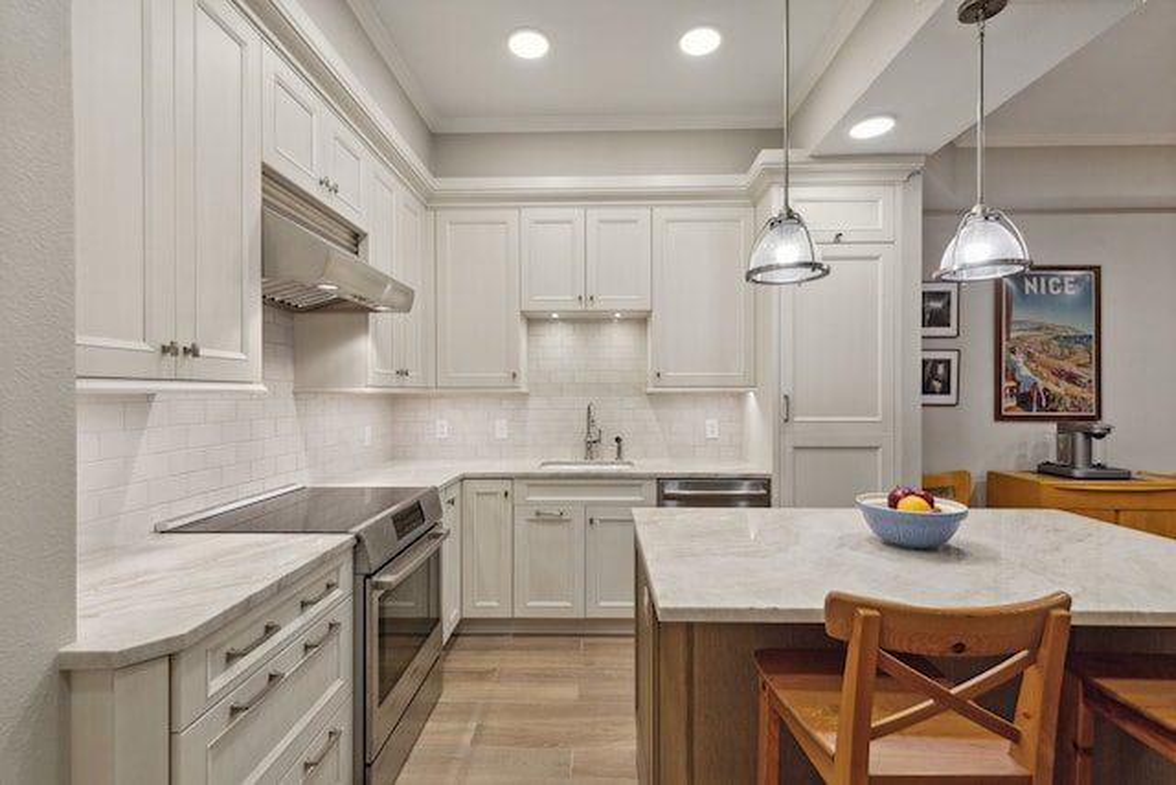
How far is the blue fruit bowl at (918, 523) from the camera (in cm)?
160.2
